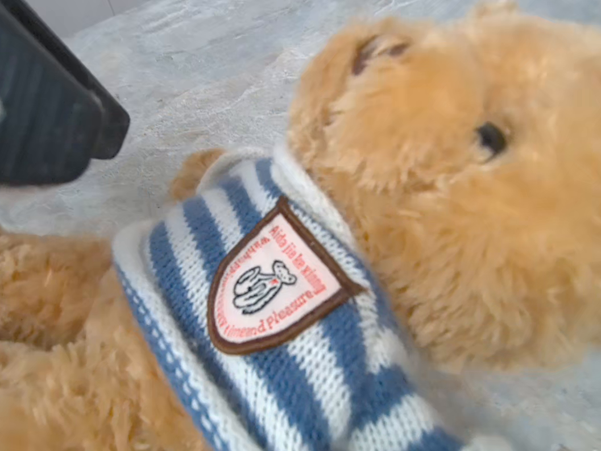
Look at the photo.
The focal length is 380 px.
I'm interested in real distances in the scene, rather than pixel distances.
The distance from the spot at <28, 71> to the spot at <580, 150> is 12.1 centimetres.
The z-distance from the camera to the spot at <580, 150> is 10.0 centimetres.
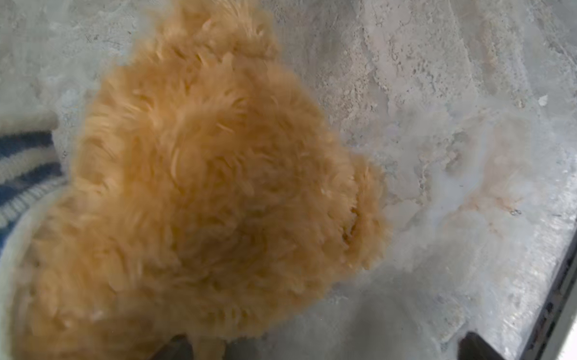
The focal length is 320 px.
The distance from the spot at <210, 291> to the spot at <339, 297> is 8.8 centimetres.
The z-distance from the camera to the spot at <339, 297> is 18.0 centimetres.
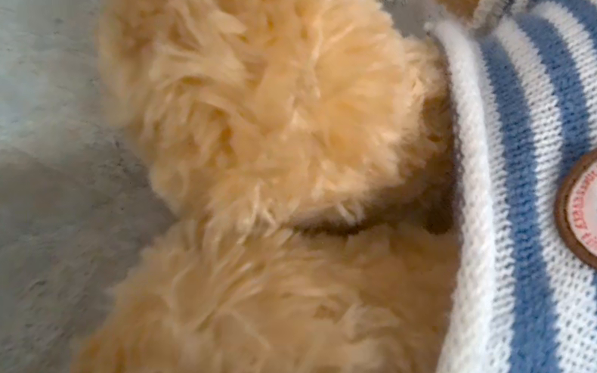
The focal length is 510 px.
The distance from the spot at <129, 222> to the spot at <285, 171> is 5.4 centimetres.
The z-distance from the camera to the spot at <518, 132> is 8.8 centimetres.
